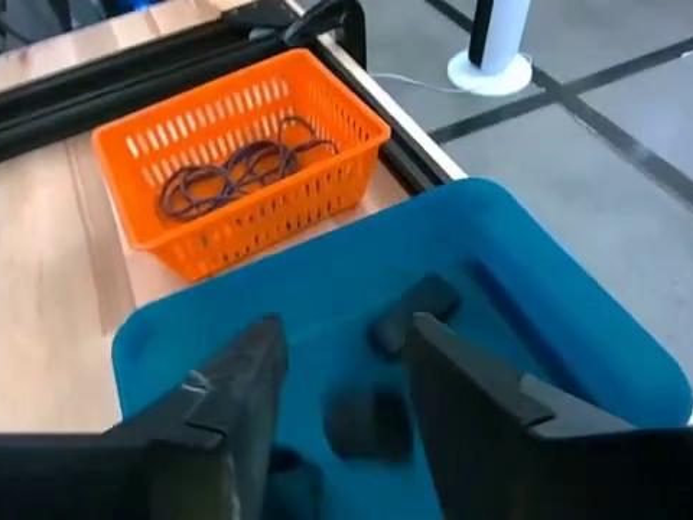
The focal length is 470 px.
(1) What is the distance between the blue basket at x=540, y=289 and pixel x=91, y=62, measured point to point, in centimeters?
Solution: 40.8 centimeters.
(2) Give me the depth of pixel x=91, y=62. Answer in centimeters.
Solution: 39.7 centimeters.
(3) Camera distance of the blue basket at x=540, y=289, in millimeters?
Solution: 219 millimeters.
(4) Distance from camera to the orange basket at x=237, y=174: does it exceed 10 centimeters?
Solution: Yes.
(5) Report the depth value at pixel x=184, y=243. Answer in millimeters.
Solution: 236 millimeters.
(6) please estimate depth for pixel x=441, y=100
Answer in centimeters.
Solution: 169.7 centimeters.
